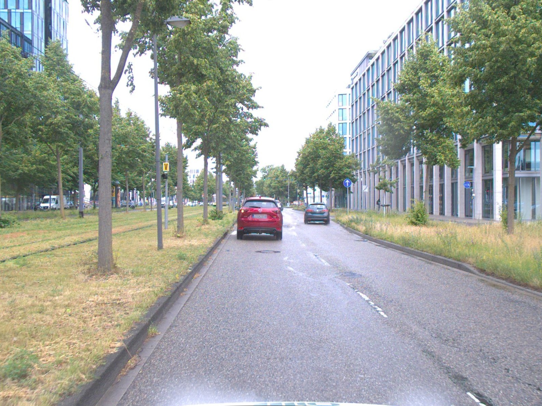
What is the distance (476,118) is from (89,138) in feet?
104

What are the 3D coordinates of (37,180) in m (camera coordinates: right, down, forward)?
(-24.86, -2.25, 58.12)

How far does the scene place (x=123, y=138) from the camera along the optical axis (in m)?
48.8

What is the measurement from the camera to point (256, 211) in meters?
20.8

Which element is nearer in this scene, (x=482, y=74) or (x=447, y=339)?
(x=447, y=339)

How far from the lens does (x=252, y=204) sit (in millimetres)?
21419

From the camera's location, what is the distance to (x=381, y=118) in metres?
29.3

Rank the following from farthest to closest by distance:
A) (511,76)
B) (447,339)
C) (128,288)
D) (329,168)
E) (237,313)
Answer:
(329,168) > (511,76) > (128,288) > (237,313) > (447,339)

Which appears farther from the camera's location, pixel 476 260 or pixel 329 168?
pixel 329 168

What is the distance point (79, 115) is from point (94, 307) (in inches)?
1331

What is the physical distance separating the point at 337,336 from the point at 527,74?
17054 millimetres

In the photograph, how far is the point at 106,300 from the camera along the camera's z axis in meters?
7.39

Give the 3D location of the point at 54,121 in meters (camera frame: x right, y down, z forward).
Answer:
(-14.21, -5.09, 35.80)

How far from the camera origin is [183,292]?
8927 mm

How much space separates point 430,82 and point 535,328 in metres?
23.8

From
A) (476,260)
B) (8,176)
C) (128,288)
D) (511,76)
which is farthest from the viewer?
(8,176)

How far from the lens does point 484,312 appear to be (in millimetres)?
7831

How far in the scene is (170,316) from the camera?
7267mm

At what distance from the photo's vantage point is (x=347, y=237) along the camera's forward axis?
81.2 feet

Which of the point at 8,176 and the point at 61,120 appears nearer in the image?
the point at 61,120

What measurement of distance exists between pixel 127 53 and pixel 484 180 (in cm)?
5001

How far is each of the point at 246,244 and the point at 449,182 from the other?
4374 centimetres

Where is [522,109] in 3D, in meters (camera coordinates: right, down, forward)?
(8.31, -2.96, 18.12)
